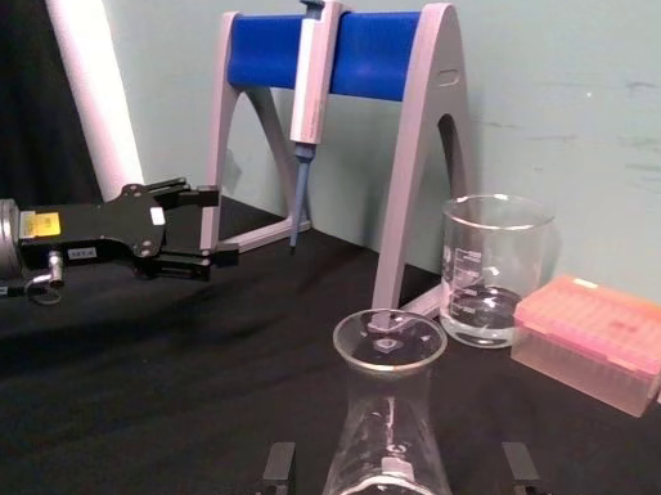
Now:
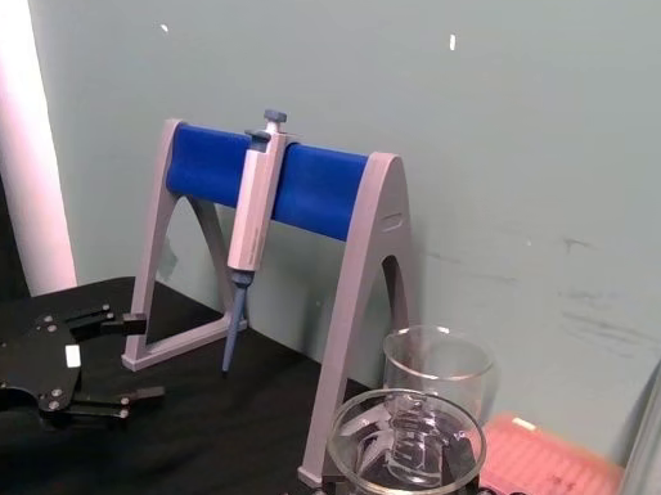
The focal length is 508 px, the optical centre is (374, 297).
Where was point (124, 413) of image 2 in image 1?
[205, 261]
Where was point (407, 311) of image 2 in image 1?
[465, 178]
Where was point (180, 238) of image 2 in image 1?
[242, 146]
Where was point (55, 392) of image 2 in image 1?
[146, 243]
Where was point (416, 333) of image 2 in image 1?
[474, 202]
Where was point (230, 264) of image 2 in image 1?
[292, 138]
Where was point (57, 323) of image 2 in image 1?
[141, 190]
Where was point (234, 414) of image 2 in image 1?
[302, 293]
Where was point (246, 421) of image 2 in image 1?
[313, 298]
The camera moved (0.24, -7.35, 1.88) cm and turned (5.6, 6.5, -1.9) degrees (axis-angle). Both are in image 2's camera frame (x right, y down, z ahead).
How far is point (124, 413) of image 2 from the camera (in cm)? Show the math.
In image 1: (205, 261)
Lens distortion: small
Without the rotation = (205, 261) rotated by (-5.6, -6.5, 1.9) degrees = (139, 303)
Disparity in y = 303 − 413 = -110 px
Pixels from centre = 303 − 297 = 6 px
Depth = (focal length × move down − pixels from centre × move ahead) / disparity = (508 × (-7.35) − 6 × 1.88) / (-110) = (-3733.8 − 11.28) / (-110) = -3745.08 / (-110) = 34.0 cm
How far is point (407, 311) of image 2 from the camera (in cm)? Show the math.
In image 1: (465, 178)
Lens distortion: small
Without the rotation = (465, 178) rotated by (-5.6, -6.5, 1.9) degrees = (408, 233)
Disparity in y = 233 − 311 = -78 px
Pixels from centre = 233 − 297 = -64 px
Depth = (focal length × move down − pixels from centre × move ahead) / disparity = (508 × (-7.35) − (-64) × 1.88) / (-78) = (-3733.8 − (-120.32)) / (-78) = -3613.48 / (-78) = 46.3 cm
